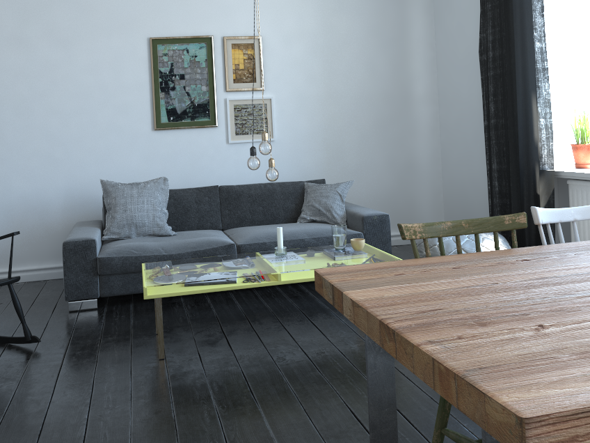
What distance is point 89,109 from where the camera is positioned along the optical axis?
5135 millimetres

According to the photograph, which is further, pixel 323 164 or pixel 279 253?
pixel 323 164

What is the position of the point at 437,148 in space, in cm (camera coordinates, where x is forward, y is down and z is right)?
(601, -72, 140)

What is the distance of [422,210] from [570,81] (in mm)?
1956

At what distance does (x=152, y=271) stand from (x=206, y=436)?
891cm

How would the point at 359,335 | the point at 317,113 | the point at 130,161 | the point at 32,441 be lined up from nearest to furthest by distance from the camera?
the point at 32,441 < the point at 359,335 < the point at 130,161 < the point at 317,113

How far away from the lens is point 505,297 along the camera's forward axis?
1515 millimetres

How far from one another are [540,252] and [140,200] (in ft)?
11.1

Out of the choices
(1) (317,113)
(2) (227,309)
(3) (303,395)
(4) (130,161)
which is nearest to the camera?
(3) (303,395)

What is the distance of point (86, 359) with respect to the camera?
3.32 meters

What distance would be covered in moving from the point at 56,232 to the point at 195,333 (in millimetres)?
2188

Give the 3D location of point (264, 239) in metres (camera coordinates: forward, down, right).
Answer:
(4.50, 0.12, -0.23)

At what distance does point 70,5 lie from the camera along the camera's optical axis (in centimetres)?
498

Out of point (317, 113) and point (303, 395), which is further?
point (317, 113)

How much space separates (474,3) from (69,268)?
3.89 m

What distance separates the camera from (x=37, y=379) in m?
3.07

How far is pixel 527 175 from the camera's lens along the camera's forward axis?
451 cm

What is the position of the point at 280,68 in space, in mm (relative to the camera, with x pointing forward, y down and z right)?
(5512, -1400, -130)

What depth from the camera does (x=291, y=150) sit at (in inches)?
222

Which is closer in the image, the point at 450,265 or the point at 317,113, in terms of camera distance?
the point at 450,265

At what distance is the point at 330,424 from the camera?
2.51m

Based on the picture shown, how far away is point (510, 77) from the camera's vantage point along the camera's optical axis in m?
4.57

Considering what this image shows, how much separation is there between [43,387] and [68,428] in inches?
19.9
